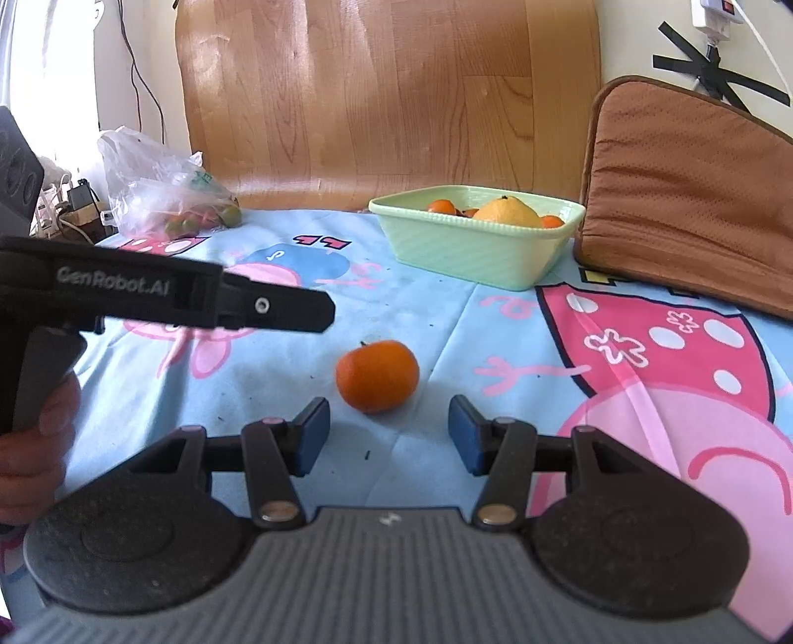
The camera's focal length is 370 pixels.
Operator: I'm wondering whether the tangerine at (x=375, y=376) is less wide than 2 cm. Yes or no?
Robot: No.
